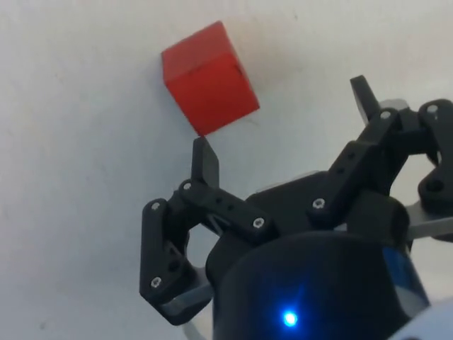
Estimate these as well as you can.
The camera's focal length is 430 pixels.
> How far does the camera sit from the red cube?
277 mm
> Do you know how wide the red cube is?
48 mm
